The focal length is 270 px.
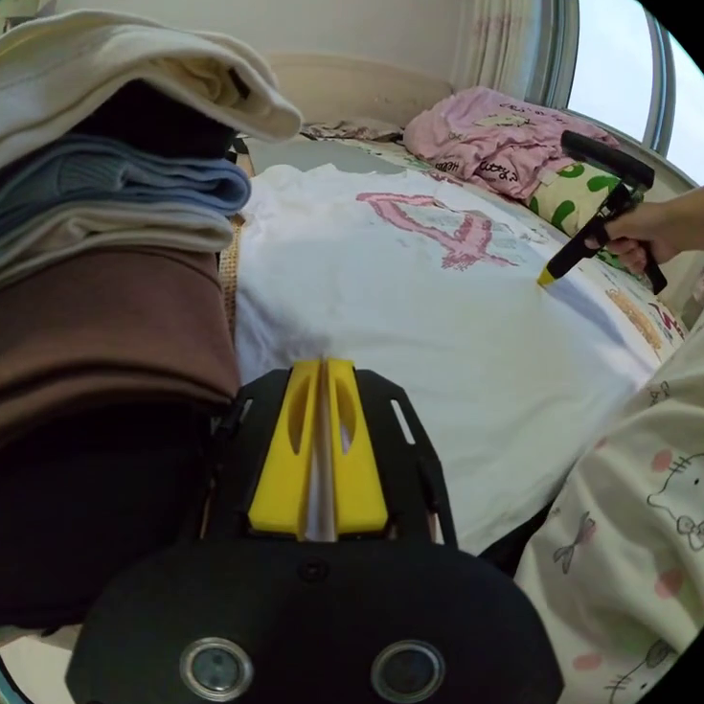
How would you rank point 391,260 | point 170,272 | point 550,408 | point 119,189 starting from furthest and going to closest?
1. point 391,260
2. point 550,408
3. point 170,272
4. point 119,189

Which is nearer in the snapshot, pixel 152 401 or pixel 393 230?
pixel 152 401

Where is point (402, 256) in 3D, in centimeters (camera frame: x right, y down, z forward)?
(8.5, -15.5, 42.3)

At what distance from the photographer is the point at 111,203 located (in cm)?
9.6

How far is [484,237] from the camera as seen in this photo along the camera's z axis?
55.4 centimetres

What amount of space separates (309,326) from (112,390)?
0.225m

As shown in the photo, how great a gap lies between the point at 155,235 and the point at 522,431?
0.364 metres

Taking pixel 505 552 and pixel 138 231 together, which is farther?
pixel 505 552

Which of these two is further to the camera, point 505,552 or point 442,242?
point 442,242

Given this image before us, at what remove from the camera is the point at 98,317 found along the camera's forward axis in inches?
3.11

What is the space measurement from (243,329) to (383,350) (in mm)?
153

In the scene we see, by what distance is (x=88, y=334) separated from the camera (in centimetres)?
7.1

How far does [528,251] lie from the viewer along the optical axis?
0.571 metres

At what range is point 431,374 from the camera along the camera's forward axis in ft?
0.922

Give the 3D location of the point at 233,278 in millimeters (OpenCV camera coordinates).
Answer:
(-159, -101, 334)

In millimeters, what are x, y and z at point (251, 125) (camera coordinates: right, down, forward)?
(-49, -121, 107)

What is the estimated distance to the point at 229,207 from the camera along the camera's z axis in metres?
0.179

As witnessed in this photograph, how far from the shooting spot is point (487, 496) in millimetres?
207

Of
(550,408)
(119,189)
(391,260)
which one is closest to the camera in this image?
(119,189)

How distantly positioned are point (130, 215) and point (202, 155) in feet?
0.202

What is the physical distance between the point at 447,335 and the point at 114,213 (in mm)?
337

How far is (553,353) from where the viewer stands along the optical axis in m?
0.340

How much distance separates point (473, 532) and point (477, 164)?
1.464 m
